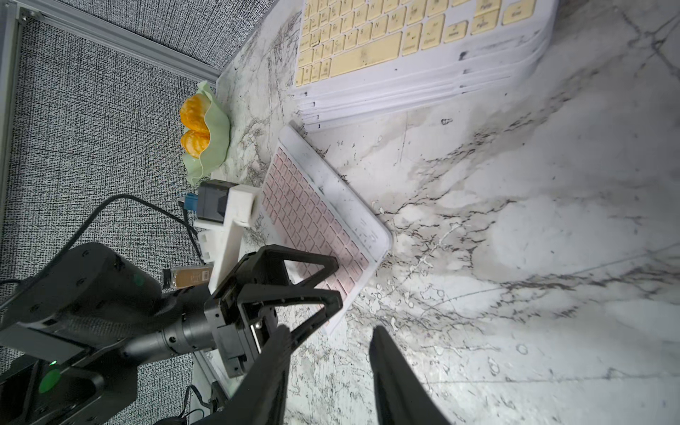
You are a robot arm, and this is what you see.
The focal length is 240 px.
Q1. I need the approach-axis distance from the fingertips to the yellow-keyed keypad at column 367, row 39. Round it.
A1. 0.19 m ahead.

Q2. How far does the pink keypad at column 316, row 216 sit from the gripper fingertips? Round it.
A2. roughly 0.22 m

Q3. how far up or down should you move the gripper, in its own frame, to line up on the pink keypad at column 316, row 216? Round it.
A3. The gripper's vertical error to the pink keypad at column 316, row 216, expressed in its own frame, is 0.06 m down.

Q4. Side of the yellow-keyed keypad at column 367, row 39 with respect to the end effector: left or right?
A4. Right, I think.

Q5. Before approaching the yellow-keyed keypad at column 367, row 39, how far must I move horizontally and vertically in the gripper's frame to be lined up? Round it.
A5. It's 0.03 m to the right and 0.12 m up.

